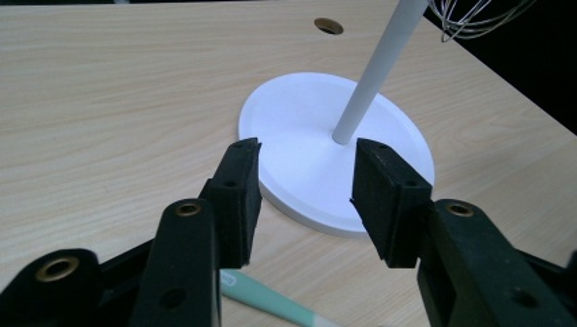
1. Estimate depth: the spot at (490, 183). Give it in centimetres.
Roughly 33.5 cm from the viewpoint.
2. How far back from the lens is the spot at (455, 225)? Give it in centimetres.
Roughly 6.7 cm from the viewpoint.
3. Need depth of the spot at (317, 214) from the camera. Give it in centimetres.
Its depth is about 24.5 cm.
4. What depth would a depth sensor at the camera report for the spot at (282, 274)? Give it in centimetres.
22.0 cm from the camera.
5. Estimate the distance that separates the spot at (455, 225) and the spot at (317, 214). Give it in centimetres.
Somewhere around 18.1 cm.
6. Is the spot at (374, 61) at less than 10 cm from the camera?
No
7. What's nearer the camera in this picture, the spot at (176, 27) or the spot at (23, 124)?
The spot at (23, 124) is closer to the camera.
